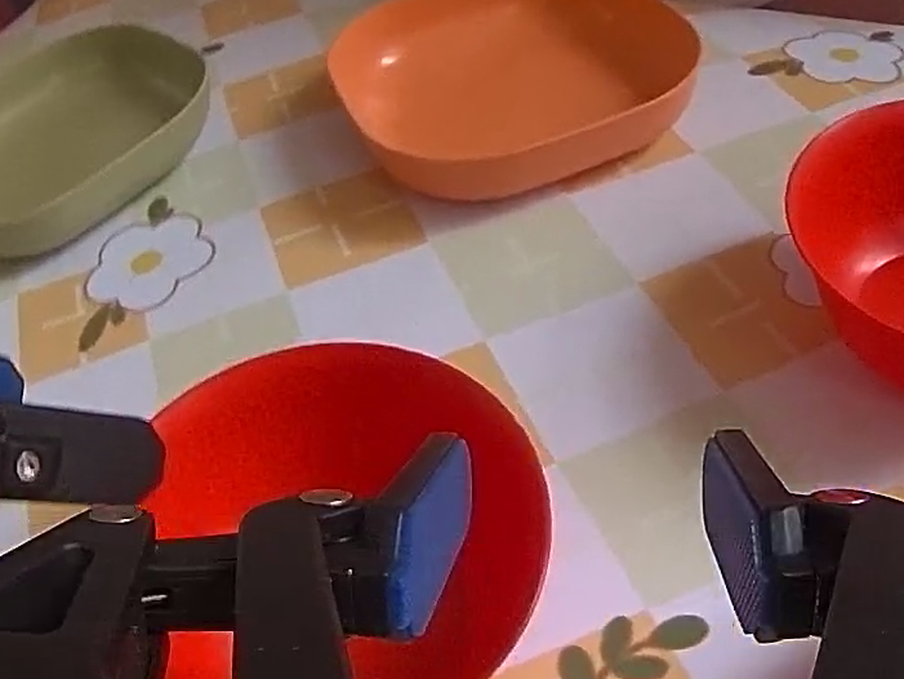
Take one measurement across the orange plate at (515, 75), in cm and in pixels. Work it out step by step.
Physical size ≈ 15.3 cm
Opposite edges: (351, 123), (696, 30)
Size in the image = √((696 - 351)² + (123 - 30)²) = 357 px
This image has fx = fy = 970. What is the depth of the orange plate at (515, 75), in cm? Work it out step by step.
Distance from the camera = focal length × physical size / size in the image = 970 × 15.3 / 357 = 41.6 cm
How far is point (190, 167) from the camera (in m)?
0.414
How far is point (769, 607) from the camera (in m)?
0.094
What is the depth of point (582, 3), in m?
0.457
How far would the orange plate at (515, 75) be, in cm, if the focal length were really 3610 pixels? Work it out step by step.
Distance from the camera = focal length × physical size / size in the image = 3610 × 15.3 / 357 = 154.7 cm
